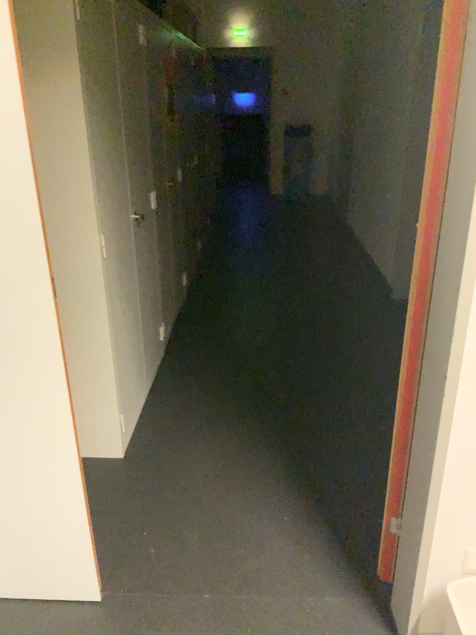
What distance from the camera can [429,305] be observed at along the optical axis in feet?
4.14

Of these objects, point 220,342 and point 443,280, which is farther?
point 220,342

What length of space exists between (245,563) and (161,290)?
186 centimetres

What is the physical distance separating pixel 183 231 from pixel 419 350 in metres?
2.95

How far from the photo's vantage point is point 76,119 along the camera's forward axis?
1.80 meters

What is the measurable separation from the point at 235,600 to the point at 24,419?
2.85 feet

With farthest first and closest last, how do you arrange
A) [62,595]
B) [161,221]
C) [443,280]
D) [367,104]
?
1. [367,104]
2. [161,221]
3. [62,595]
4. [443,280]

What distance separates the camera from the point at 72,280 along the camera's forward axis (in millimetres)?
2025

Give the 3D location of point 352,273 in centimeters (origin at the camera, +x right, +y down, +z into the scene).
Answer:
(101, -33, 465)

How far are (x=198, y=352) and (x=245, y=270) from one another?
1.70 metres

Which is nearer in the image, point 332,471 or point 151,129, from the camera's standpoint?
point 332,471

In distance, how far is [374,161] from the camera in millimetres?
4434

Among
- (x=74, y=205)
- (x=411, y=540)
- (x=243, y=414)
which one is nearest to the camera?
(x=411, y=540)

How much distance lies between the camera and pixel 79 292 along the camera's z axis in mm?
2039

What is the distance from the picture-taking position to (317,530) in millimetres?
1929

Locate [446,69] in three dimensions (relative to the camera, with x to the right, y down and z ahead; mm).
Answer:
(446, -514, 1125)

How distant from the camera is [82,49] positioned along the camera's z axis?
176 cm

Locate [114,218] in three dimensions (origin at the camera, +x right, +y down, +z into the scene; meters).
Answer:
(-0.52, -0.39, 2.22)

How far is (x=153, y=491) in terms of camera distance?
2121 mm

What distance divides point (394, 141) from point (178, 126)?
1637 millimetres

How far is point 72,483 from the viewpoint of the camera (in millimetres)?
1493

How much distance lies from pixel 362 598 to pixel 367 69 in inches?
167

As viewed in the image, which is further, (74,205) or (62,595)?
(74,205)
